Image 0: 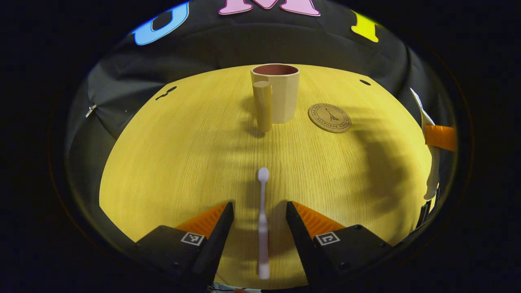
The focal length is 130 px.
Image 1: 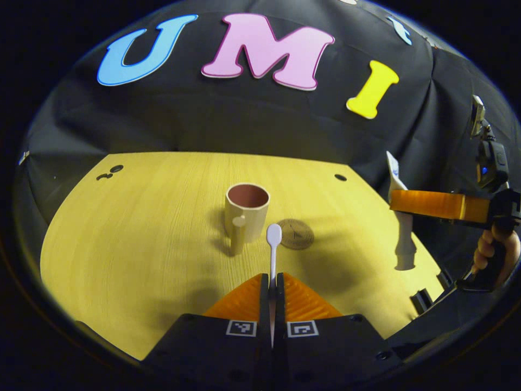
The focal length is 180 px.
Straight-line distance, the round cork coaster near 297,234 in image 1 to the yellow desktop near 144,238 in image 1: 325 mm.
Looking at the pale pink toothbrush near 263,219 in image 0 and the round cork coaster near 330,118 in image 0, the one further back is the round cork coaster.
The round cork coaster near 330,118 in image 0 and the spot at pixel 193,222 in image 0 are 279 mm apart.
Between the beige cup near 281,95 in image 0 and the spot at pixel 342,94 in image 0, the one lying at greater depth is the spot at pixel 342,94 in image 0.
